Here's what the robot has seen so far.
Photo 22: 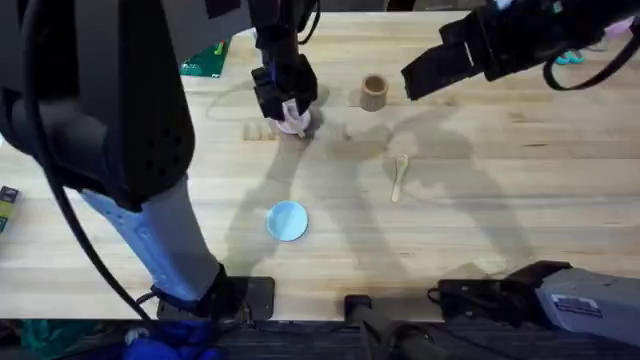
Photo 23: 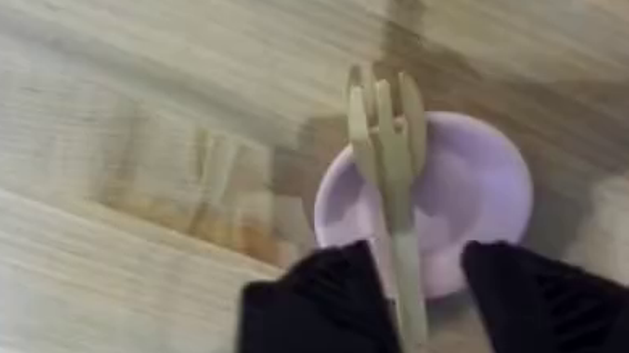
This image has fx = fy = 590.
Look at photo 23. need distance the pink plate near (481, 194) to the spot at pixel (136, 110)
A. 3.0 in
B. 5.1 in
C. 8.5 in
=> B
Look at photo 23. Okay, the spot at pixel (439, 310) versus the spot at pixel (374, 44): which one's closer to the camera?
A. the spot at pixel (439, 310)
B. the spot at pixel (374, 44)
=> B
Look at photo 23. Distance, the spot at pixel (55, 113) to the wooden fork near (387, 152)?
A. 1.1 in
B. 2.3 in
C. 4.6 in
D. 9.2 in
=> C
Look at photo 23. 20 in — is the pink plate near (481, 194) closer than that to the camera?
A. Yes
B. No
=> A
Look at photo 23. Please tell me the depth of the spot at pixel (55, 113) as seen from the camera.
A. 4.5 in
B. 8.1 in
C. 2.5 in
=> B
